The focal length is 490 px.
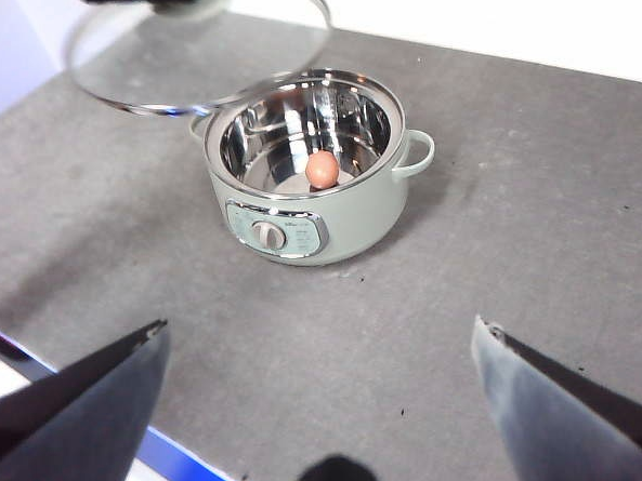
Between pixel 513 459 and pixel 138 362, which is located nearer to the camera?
pixel 513 459

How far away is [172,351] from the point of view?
0.552 m

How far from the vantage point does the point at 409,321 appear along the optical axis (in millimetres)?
538

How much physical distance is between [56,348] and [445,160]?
1.800 ft

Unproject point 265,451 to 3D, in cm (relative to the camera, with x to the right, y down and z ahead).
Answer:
(-0.8, 3.2, 7.4)

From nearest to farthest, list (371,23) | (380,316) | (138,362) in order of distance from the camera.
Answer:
1. (138,362)
2. (380,316)
3. (371,23)

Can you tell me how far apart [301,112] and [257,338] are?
282 mm

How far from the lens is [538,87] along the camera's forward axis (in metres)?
0.763

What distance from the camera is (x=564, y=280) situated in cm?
54.4

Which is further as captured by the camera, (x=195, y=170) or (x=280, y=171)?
(x=195, y=170)

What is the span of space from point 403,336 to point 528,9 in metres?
0.568

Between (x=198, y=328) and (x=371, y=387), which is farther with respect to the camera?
(x=198, y=328)

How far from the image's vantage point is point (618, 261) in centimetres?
55.1

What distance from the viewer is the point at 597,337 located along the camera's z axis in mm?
497

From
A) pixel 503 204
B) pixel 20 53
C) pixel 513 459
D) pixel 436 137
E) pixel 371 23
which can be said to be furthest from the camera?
pixel 20 53

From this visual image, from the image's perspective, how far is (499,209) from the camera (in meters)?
0.621

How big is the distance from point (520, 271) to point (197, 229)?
0.412m

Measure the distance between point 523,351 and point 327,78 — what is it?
0.541 meters

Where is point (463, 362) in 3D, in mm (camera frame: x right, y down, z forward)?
(147, 126, 501)

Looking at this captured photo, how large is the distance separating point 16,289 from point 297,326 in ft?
1.219

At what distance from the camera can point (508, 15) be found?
0.779m

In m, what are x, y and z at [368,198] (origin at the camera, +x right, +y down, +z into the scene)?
(0.051, -0.045, 0.517)

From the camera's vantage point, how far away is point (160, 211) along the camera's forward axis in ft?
2.275
